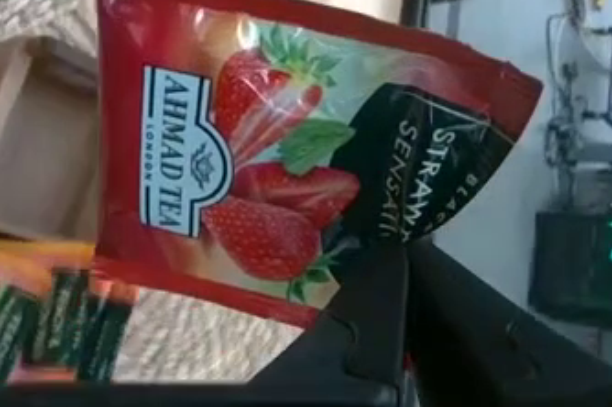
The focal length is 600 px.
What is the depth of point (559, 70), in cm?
295.8
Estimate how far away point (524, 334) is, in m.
0.069
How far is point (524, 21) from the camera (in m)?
2.665
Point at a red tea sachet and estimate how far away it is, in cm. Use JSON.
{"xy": [310, 125], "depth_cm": 9.8}
